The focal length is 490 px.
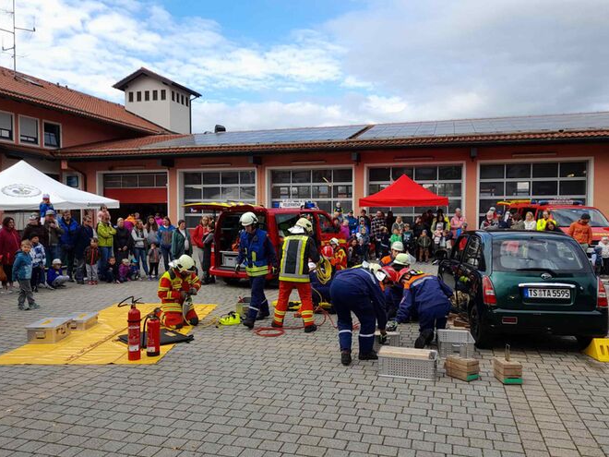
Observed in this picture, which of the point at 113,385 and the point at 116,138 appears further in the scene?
the point at 116,138

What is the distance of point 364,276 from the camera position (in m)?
6.04

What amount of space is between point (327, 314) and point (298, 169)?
40.8 feet

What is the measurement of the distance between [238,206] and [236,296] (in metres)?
2.10

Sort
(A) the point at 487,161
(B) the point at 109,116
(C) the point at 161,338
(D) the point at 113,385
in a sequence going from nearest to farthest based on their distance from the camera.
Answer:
1. (D) the point at 113,385
2. (C) the point at 161,338
3. (A) the point at 487,161
4. (B) the point at 109,116

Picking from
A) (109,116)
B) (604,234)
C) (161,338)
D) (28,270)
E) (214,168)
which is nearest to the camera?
(161,338)

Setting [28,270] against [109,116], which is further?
[109,116]

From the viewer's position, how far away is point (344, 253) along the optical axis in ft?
34.6

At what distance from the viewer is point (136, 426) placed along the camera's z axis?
4.28 metres

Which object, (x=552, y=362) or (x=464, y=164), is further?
(x=464, y=164)

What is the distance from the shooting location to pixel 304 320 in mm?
7661

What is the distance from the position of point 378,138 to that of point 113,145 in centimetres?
1328

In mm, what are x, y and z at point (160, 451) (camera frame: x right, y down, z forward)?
(-1128, 1743, 3823)

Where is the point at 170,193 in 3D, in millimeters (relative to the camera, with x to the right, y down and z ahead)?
(-6042, -1578, 22041)

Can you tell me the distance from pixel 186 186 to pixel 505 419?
63.8 feet

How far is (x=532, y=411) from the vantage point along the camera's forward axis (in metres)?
4.65

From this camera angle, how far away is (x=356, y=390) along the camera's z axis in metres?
5.19

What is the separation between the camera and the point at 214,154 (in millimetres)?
20517

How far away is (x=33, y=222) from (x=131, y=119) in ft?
66.7

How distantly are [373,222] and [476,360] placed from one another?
11.5m

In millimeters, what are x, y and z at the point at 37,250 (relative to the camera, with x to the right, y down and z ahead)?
(-6001, 497, 10954)

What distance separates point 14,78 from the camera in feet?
81.4

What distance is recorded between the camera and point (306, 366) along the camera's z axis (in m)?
6.00
